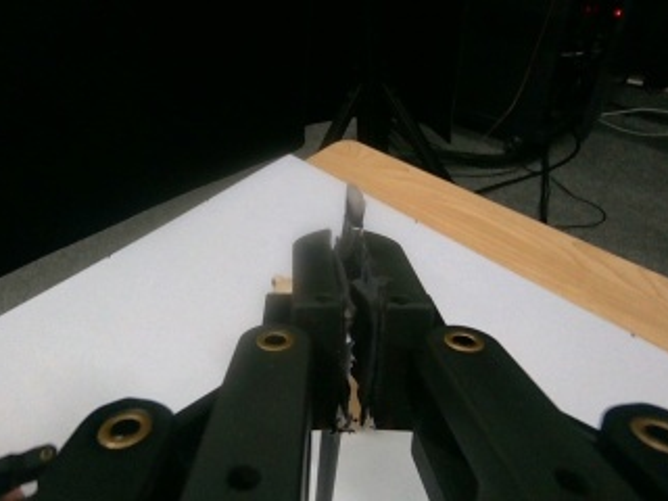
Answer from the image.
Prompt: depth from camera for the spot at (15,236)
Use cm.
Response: The depth is 105.7 cm.

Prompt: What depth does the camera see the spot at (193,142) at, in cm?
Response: Roughly 121.9 cm from the viewpoint.

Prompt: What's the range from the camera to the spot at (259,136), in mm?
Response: The depth is 1346 mm.

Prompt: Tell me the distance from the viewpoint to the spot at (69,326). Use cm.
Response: That's 38.4 cm.

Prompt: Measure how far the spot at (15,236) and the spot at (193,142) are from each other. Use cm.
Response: It comes to 50.6 cm.

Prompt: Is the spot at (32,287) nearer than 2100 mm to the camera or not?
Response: yes

